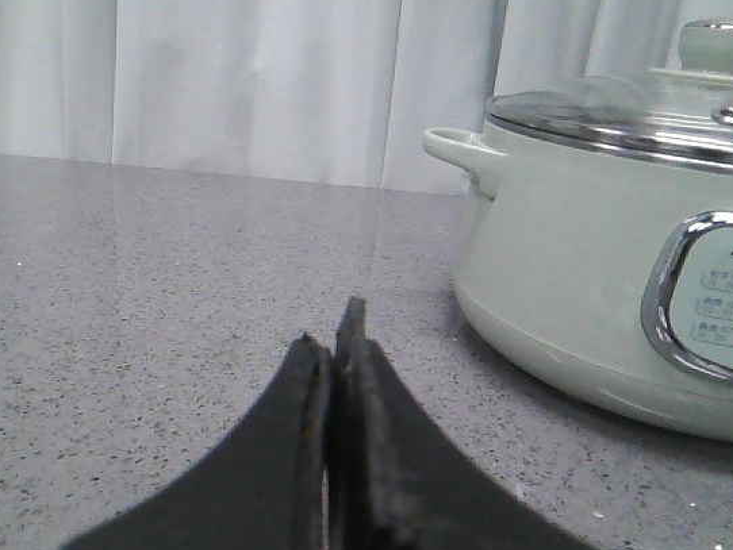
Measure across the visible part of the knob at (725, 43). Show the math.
Physical size ≈ 2.5 cm
Edges: (723, 72), (728, 22)
Size in pixels = √((728 − 723)² + (72 − 22)²) = 50 px
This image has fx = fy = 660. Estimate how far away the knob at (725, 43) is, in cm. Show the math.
Distance = focal length × physical size / size in pixels = 660 × 2.5 / 50 = 33.0 cm
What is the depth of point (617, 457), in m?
0.298
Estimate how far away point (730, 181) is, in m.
0.269
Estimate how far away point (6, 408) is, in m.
0.293
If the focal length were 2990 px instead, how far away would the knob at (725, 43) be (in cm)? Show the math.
Distance = focal length × physical size / size in pixels = 2990 × 2.5 / 50 = 149.5 cm
